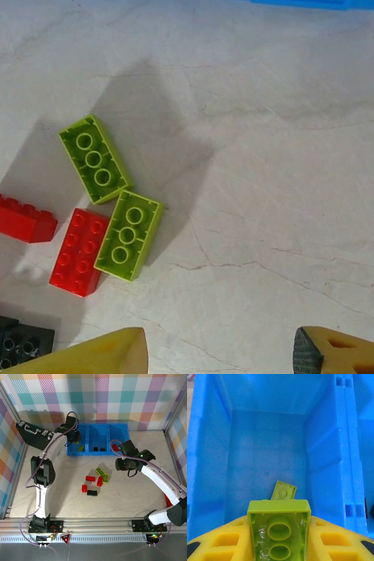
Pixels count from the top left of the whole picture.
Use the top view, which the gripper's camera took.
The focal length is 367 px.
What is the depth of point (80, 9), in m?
0.309
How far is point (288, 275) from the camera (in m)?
0.287
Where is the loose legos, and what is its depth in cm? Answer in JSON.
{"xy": [128, 234], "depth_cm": 28.4}
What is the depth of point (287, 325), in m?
0.286
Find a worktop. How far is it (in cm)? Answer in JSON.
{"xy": [340, 171], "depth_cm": 28.6}
